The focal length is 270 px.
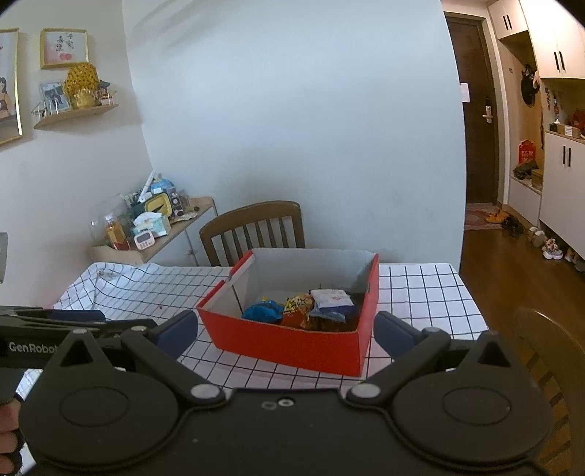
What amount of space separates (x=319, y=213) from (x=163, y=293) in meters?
0.85

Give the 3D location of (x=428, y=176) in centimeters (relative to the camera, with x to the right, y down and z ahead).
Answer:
(65.3, -33.8, 111.0)

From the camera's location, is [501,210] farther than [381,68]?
Yes

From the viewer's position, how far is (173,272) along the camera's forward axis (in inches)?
32.27

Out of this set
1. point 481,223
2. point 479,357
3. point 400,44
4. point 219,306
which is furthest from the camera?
point 481,223

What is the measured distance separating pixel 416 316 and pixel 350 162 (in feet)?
2.87

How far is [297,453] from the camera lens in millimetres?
39

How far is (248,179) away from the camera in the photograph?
1322 mm

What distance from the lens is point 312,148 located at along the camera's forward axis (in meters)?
1.18

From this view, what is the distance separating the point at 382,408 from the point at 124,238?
1.12m

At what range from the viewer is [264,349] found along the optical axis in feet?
1.41

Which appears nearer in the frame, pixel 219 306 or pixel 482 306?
pixel 219 306

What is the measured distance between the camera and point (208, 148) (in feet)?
4.19

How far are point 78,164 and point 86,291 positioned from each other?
0.58 meters

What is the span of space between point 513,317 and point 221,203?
1.87 m

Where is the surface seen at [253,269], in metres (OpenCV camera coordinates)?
(-0.078, 0.045, 0.610)

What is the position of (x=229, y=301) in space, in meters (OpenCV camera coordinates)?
(-0.118, 0.104, 0.532)

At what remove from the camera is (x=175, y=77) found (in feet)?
3.64

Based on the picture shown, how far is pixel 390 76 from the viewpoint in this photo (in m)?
0.93

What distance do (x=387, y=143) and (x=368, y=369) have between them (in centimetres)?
100.7

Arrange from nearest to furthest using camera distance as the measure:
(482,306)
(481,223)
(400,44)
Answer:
(400,44) < (482,306) < (481,223)

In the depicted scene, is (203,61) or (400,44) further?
(203,61)

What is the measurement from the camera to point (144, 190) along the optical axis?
1.23m
